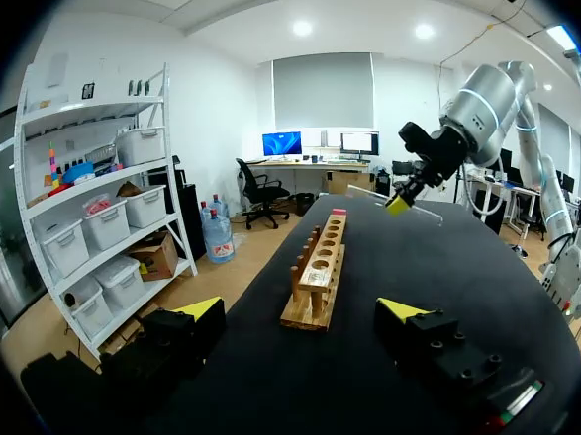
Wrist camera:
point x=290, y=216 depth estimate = 2.821 metres
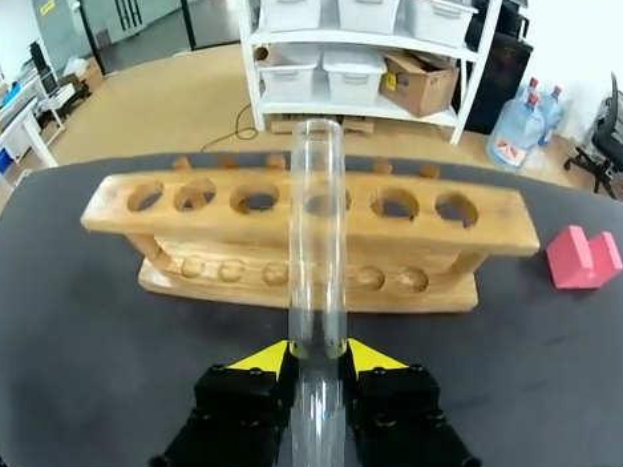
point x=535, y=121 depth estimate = 1.018 metres
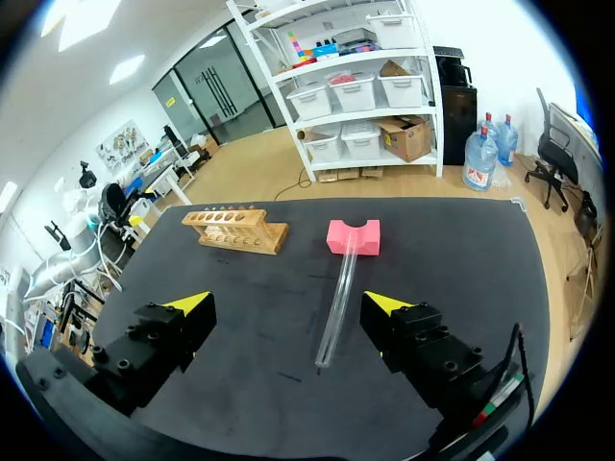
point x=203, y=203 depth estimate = 2.508 metres
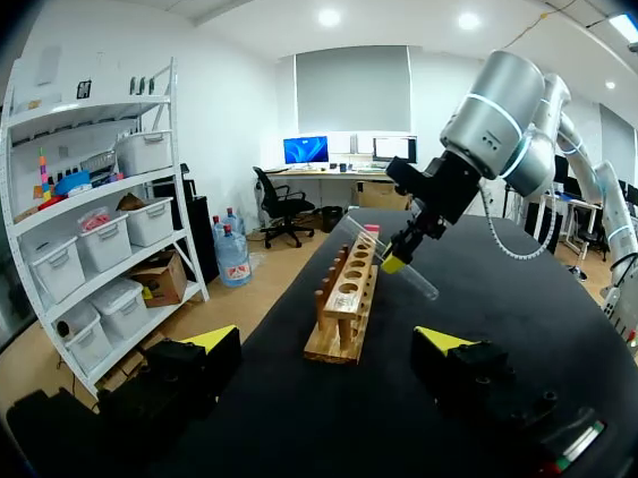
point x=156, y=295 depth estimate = 1.236 metres
